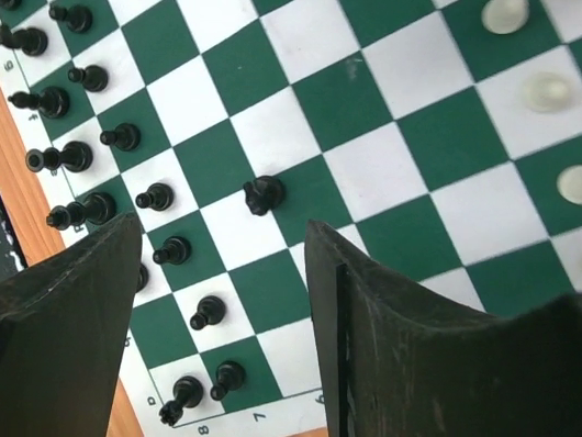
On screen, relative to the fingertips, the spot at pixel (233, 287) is lower.
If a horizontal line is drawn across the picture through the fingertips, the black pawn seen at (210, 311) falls below it.
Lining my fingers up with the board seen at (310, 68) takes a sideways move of 4.0 cm right.
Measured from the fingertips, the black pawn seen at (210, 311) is 11.8 cm away.
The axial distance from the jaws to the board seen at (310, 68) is 10.4 cm.
